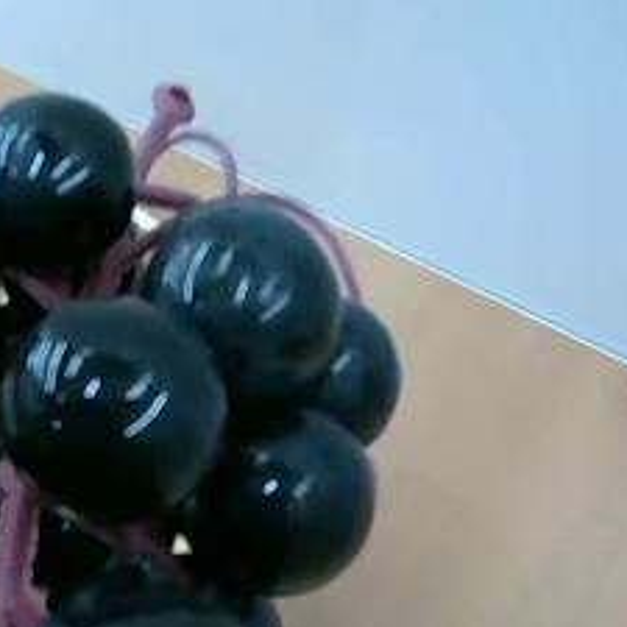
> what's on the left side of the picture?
it's a bunch of dark, shiny grapes that look artificial.
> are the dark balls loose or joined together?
they're bunched together on purplish stems.
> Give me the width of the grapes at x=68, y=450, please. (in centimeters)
2.1 centimeters
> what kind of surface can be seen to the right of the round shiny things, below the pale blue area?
there's a light brown, wood-coloured surface next to them.
